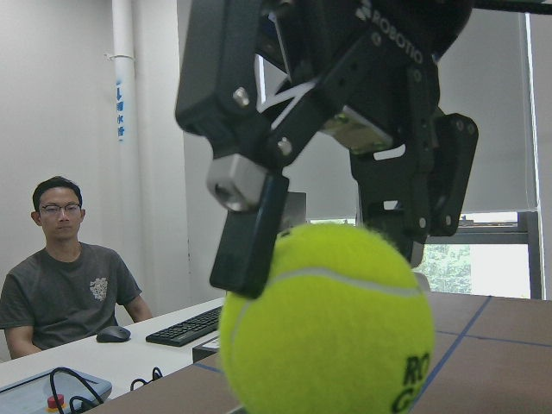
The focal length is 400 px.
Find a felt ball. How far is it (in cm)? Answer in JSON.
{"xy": [336, 336], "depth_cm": 11.6}
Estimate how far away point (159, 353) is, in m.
1.094
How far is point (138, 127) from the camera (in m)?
2.505
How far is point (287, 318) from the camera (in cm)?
11.6
